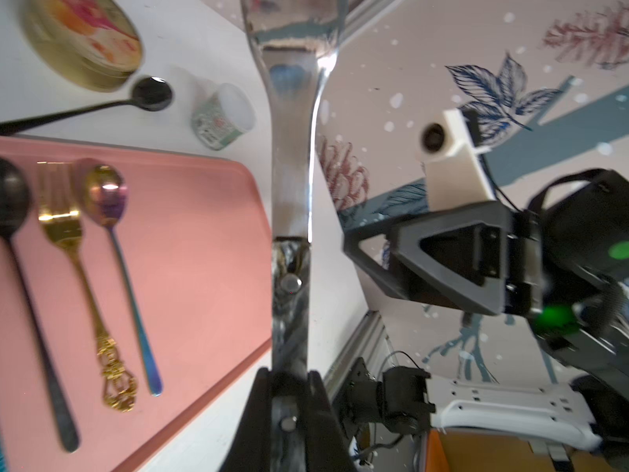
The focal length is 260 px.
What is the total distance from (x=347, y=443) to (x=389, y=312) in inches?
15.58

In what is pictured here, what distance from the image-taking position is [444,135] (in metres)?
0.197

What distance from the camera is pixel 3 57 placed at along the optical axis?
0.204 metres

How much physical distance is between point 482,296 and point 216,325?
0.276 m

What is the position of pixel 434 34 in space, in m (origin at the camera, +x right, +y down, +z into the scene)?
(0.281, -0.448, 0.647)

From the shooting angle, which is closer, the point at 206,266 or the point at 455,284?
the point at 455,284

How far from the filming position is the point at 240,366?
331 mm

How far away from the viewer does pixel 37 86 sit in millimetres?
220

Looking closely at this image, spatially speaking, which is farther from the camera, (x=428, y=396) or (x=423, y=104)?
(x=423, y=104)

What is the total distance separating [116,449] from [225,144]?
35.1 cm

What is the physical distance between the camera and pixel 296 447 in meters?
0.079

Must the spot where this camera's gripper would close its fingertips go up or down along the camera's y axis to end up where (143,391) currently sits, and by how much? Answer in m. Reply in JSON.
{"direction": "down", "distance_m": 0.085}

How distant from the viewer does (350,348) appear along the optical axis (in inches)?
23.55

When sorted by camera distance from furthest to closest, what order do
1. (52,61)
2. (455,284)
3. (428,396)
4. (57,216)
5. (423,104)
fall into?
(423,104)
(428,396)
(52,61)
(57,216)
(455,284)

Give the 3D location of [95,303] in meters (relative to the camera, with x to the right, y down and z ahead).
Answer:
(-0.192, 0.055, 0.216)

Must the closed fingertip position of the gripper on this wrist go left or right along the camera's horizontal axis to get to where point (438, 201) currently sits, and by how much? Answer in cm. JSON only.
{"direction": "right", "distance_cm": 10.4}

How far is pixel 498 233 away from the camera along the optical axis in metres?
0.166

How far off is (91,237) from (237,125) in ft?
0.724

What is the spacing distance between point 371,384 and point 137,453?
402mm

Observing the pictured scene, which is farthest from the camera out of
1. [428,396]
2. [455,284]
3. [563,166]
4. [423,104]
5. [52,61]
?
[423,104]

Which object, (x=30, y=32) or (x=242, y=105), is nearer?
(x=30, y=32)

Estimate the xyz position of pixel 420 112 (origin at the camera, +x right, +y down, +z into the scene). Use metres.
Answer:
(0.263, -0.292, 0.687)

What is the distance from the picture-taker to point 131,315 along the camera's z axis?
0.238 metres

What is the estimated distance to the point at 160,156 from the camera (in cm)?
30.9

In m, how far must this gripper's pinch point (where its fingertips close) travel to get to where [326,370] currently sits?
0.444

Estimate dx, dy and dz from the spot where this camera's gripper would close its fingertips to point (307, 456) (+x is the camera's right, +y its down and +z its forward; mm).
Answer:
(7, 0, -32)

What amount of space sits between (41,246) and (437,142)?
1.045ft
